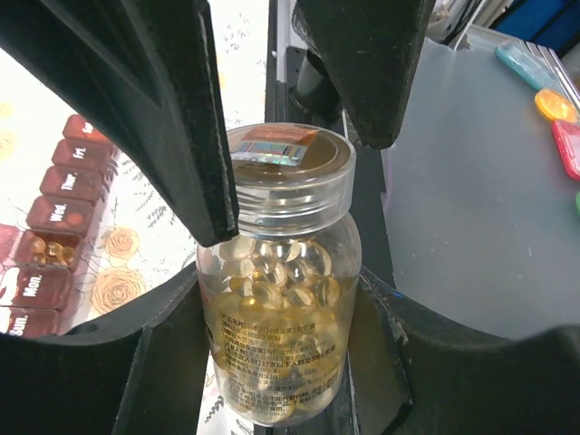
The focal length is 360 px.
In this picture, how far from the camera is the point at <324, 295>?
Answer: 9.6 cm
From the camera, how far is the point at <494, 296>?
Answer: 36.3 cm
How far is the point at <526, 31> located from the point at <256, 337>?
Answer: 237.8 cm
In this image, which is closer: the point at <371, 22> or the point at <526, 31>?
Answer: The point at <371, 22>
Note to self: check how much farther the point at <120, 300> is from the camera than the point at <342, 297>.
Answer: 16.4 cm
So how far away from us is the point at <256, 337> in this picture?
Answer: 9.8 cm
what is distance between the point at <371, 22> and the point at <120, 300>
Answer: 24.8 cm
